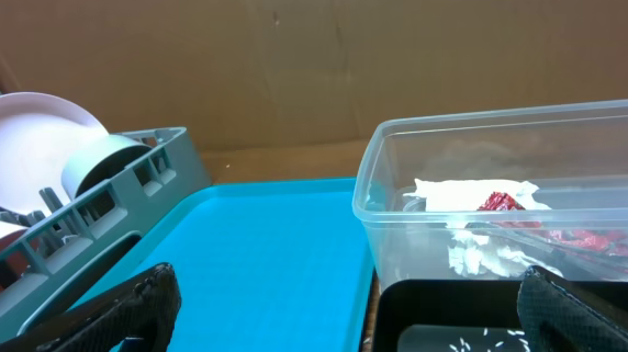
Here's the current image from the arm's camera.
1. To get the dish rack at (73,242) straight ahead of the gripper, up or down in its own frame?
down
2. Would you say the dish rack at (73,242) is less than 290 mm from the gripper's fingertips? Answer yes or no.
no
